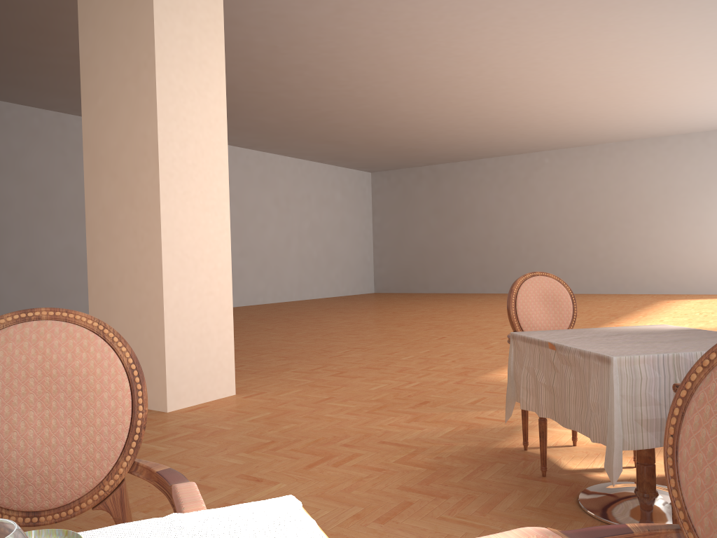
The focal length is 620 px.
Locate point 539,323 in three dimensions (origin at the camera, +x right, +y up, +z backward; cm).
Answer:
(96, -25, -328)

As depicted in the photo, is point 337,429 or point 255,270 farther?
point 255,270

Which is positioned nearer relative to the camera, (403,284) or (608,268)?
(608,268)

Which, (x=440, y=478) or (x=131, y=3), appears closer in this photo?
(x=440, y=478)

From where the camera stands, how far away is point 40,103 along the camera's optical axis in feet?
36.2

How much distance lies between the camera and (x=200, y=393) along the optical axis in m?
4.57

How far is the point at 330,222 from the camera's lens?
61.5 feet

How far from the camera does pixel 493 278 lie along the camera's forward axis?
18.4 meters

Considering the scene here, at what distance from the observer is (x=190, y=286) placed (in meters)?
4.51

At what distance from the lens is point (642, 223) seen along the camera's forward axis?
1605 cm

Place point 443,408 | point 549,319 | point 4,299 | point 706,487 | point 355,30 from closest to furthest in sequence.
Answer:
point 706,487 → point 549,319 → point 443,408 → point 355,30 → point 4,299

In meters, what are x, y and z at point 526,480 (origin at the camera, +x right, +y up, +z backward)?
(0.76, -0.92, -2.80)

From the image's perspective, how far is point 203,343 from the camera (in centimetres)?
460

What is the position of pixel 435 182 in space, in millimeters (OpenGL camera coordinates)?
(2390, 2931, -19353)

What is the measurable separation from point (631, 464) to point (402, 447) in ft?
3.74

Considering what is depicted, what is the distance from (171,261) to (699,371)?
3.95 meters

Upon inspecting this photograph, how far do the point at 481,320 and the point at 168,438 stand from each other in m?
7.34

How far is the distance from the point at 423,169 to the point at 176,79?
51.3ft

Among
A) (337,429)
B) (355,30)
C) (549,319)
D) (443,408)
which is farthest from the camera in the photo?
(355,30)

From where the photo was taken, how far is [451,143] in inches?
624

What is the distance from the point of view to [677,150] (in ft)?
51.0

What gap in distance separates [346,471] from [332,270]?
15.9 m

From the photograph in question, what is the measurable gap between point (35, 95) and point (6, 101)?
0.72m
